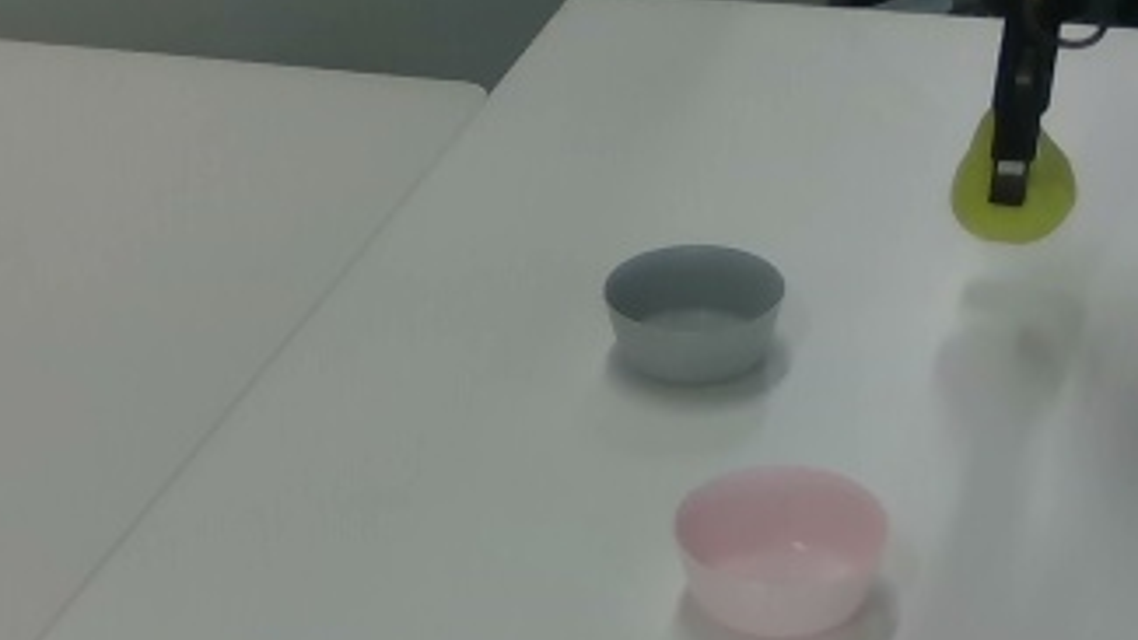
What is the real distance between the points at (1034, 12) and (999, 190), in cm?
12.0
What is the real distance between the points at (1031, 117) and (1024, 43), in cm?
4.5
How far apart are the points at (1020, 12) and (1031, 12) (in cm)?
0.6
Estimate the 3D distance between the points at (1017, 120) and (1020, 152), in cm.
2.6
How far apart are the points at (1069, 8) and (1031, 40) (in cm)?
2.8
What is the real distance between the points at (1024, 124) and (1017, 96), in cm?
2.0
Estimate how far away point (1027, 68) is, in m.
1.292
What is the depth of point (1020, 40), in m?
1.293
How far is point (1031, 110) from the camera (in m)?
1.289
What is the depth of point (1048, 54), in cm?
131.5
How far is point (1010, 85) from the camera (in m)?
1.284
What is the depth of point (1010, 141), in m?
1.325
